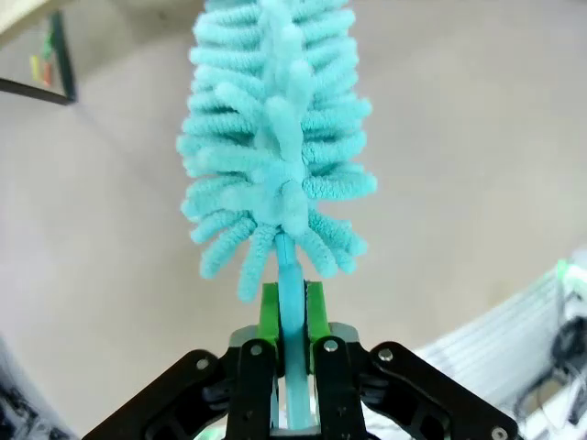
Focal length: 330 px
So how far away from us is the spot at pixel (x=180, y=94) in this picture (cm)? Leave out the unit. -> 26.2
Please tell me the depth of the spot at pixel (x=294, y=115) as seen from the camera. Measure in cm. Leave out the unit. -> 9.5
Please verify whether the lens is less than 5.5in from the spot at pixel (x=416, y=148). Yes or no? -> No
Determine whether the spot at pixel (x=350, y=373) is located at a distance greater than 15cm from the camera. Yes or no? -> No
